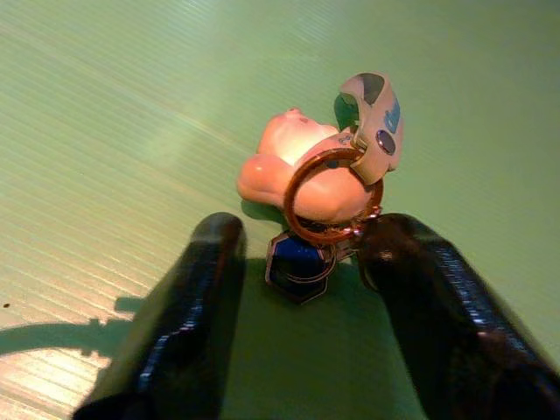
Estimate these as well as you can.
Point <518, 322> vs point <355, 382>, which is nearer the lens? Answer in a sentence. The closer one is point <518, 322>.
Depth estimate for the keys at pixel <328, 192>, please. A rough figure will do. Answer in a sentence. That's 0.09 metres.
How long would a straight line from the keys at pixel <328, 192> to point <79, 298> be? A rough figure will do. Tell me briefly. About 0.07 metres, straight-line.
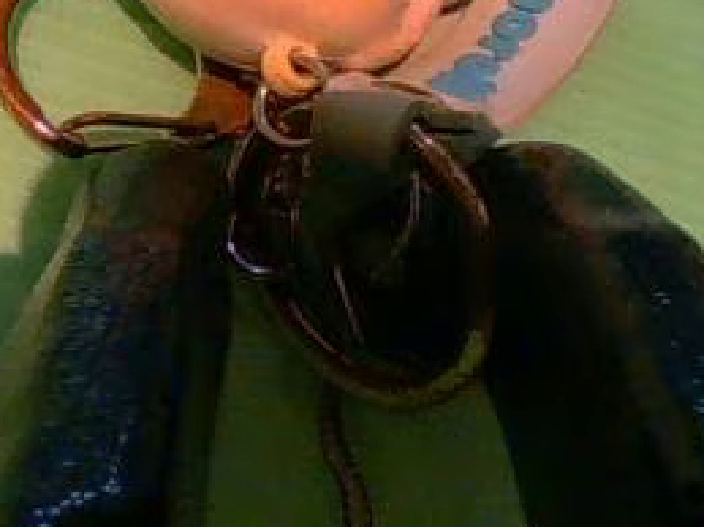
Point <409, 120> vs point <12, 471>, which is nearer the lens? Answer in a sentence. The closer one is point <12, 471>.
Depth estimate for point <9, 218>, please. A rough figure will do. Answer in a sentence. That's 0.10 metres.
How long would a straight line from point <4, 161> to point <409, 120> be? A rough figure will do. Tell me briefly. About 0.04 metres, straight-line.
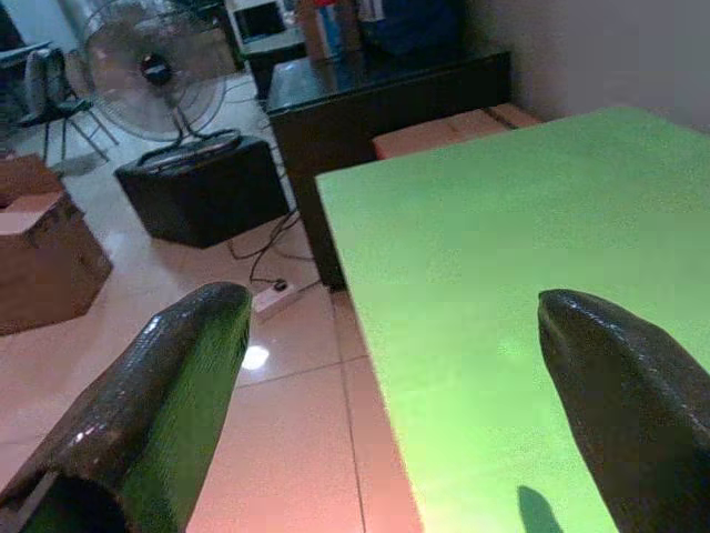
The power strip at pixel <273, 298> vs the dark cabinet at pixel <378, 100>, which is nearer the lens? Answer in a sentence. The closer one is the dark cabinet.
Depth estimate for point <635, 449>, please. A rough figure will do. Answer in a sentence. That's 0.07 metres.
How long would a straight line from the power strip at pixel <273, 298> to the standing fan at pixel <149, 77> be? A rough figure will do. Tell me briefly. About 0.78 metres, straight-line.
